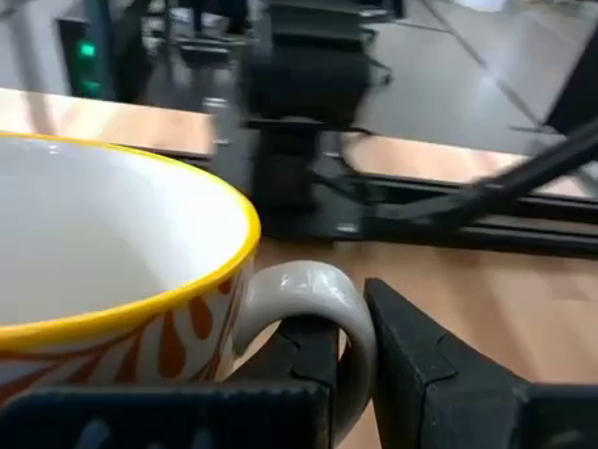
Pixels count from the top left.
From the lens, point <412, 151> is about 0.5 metres away.
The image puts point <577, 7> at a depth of 5.2 metres.
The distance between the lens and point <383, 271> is 0.3 metres.
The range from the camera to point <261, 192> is 0.3 metres.
